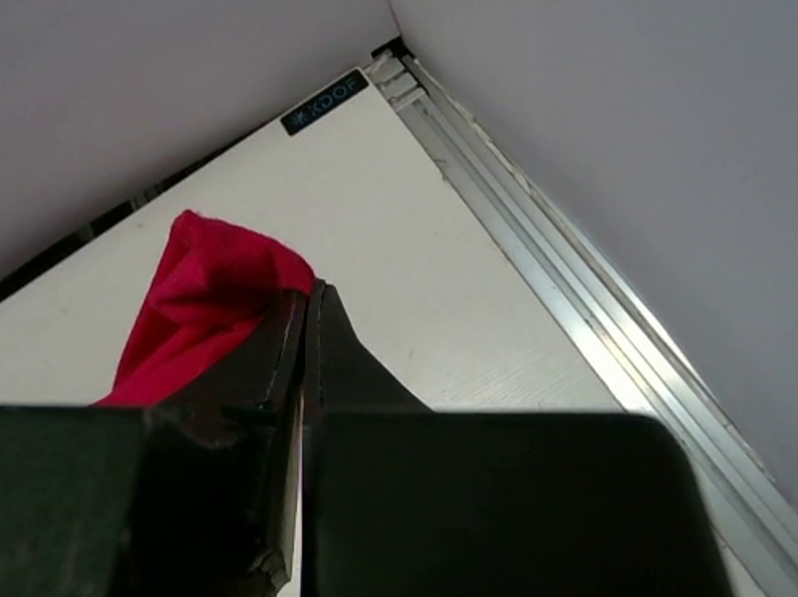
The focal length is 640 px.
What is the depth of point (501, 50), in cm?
50.5
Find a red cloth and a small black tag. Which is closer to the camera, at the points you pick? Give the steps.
Red cloth: pixel (220, 271), depth ≈ 13.1 cm
Small black tag: pixel (335, 94), depth ≈ 74.8 cm
Compare the depths: 13.1 < 74.8
Closer to the camera: red cloth
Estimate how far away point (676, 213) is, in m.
0.400
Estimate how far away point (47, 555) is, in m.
0.029
